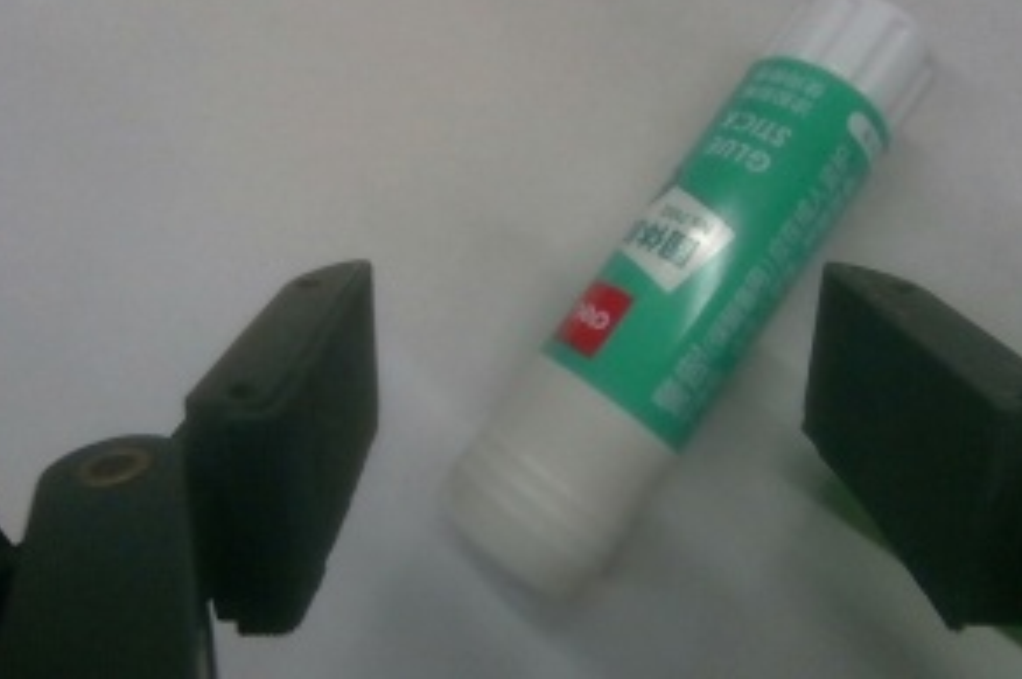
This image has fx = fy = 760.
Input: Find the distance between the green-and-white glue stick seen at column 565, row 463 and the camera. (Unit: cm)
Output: It's 10 centimetres away.
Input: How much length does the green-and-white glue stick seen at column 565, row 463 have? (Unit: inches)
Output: 4 inches end to end.
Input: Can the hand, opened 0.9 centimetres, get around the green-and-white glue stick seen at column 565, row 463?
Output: No
